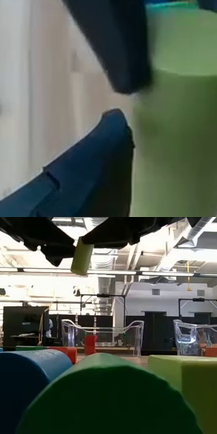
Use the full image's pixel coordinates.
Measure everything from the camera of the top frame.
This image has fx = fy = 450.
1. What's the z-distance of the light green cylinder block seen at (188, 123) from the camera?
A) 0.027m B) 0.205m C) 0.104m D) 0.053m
C) 0.104m
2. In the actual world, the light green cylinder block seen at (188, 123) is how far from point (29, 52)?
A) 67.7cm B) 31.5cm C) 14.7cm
B) 31.5cm
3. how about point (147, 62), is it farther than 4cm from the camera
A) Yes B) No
A) Yes
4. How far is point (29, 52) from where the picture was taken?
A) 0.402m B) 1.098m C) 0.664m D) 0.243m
A) 0.402m
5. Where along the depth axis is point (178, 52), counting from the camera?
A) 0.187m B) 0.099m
B) 0.099m
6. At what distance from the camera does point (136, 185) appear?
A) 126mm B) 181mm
A) 126mm
